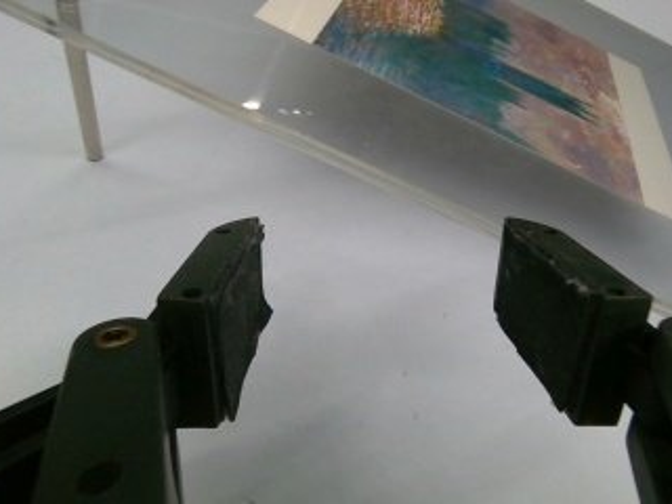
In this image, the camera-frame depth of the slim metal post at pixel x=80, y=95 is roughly 16 centimetres.
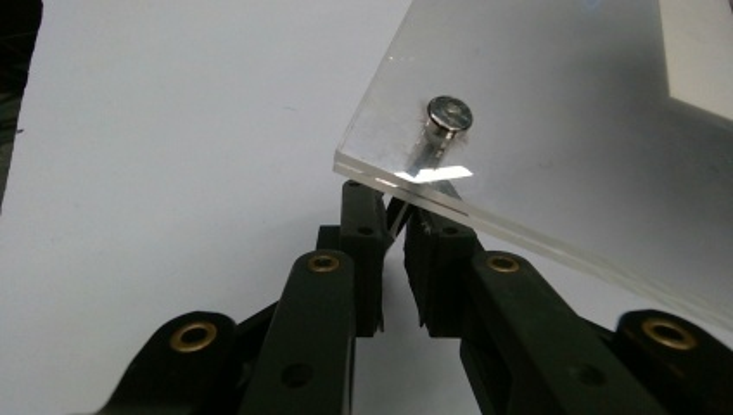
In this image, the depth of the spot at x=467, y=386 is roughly 10 centimetres.
